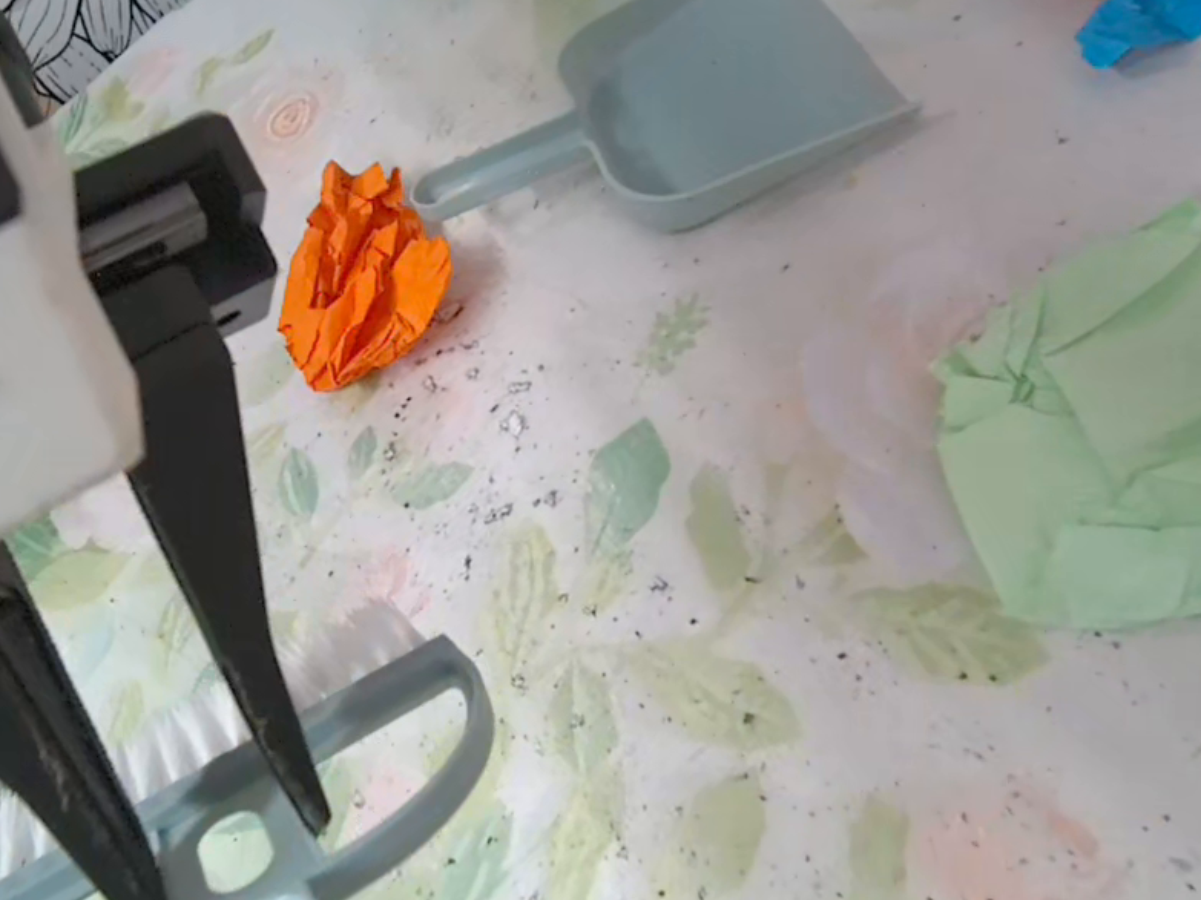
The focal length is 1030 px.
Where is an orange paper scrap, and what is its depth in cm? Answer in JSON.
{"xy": [367, 267], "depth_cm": 45.7}
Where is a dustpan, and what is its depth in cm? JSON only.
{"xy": [724, 83], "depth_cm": 43.5}
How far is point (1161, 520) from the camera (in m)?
0.277
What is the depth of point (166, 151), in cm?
15.5
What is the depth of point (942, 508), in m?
0.320
